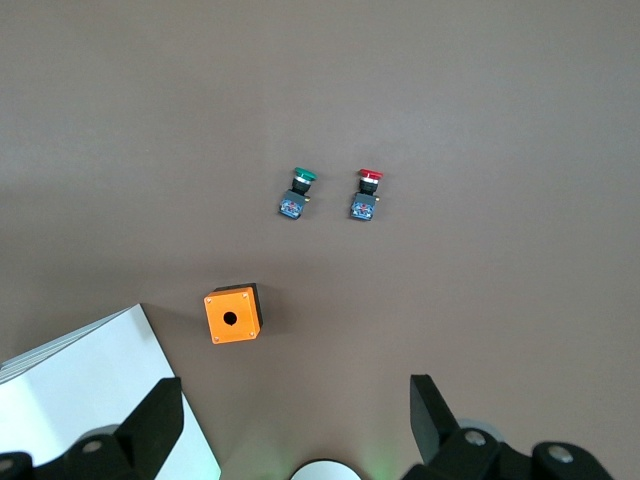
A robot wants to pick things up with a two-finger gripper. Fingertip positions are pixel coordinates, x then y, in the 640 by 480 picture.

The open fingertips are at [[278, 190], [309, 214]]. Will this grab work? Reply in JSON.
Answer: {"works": true}

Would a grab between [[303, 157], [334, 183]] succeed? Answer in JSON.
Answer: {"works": false, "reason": "slips"}

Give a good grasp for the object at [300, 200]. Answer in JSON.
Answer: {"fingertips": [[283, 186], [313, 200]]}

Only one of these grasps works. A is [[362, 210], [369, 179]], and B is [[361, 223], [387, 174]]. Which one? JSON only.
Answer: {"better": "B", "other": "too_narrow"}

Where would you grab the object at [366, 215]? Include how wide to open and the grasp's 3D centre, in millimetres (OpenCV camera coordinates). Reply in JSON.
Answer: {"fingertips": [[350, 190], [381, 199]], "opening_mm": 52, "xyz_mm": [72, -77, 635]}

